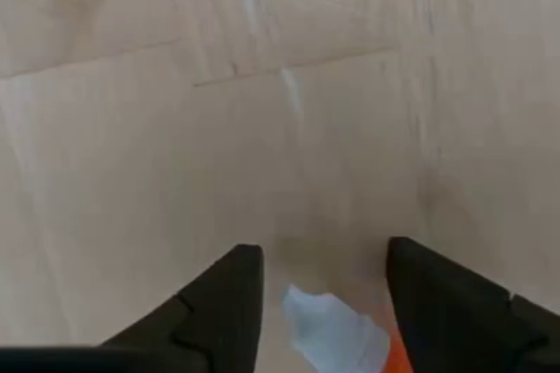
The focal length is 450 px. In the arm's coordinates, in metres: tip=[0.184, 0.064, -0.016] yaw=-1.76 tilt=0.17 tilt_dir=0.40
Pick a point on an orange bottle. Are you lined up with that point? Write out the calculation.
Orange bottle: at (349, 351)
Where the gripper would land: (328, 251)
Offset right in the image ≈ 0.006 m
Offset up in the image ≈ -0.020 m
Image right, in the arm's axes = (cos(yaw), sin(yaw)) = (cos(-1.76), sin(-1.76)) = (-0.188, -0.982)
Image up, in the arm's axes = (-sin(yaw), cos(yaw)) = (0.982, -0.188)
Move = offset right × image right + offset up × image up = 0.006 × (-0.188, -0.982) + (-0.020) × (0.982, -0.188) = (-0.021, -0.002) m
Target = tip + move = (0.184, 0.064) + (-0.021, -0.002) = (0.163, 0.062) m
Length of the move = √((-0.021)² + (-0.002)²) = 0.021 m
Lined up (within 0.02 m)? 0.021 ≥ 0.02, so no
